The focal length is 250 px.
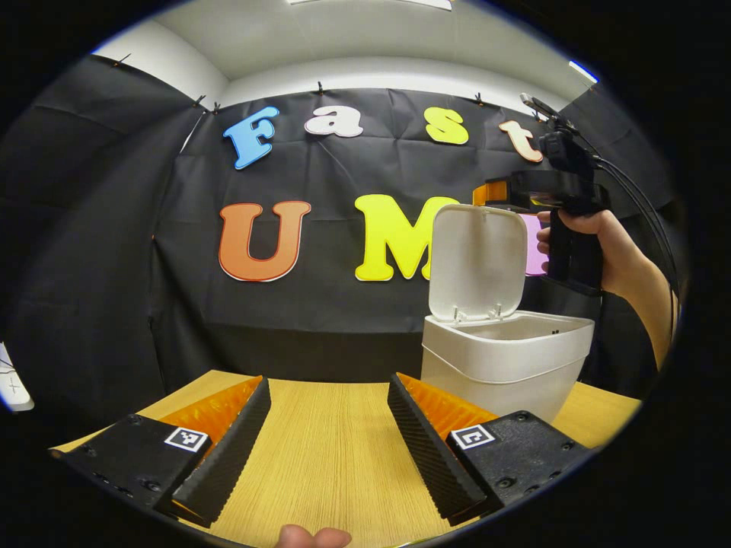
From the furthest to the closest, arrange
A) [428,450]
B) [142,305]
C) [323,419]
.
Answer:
[142,305]
[323,419]
[428,450]

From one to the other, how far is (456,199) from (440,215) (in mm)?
478

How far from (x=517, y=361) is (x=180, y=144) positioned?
1143mm

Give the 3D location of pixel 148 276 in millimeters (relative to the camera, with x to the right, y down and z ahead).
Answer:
(-658, 3, 522)

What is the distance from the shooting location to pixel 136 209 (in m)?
0.466

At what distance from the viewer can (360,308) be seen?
2.171ft

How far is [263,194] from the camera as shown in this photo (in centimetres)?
69.1

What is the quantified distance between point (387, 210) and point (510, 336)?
1.705 feet

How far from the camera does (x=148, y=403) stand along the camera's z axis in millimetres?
422

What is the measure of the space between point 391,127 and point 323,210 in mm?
470

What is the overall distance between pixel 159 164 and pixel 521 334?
1.117 m

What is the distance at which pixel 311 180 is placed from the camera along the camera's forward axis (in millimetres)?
712

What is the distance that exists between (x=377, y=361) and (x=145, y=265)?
2.563 ft

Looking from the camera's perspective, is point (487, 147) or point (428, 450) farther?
point (487, 147)

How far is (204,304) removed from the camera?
0.594 metres

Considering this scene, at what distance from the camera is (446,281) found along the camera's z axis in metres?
0.346

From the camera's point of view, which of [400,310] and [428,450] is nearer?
[428,450]

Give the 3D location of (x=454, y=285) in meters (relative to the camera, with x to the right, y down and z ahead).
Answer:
(0.135, 0.018, 0.347)

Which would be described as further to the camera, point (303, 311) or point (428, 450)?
point (303, 311)

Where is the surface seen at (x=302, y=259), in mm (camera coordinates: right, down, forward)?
(-176, -48, 665)

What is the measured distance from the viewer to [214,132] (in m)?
0.680

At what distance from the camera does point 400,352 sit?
0.654 m

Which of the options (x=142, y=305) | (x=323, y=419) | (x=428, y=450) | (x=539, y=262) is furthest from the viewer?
(x=539, y=262)
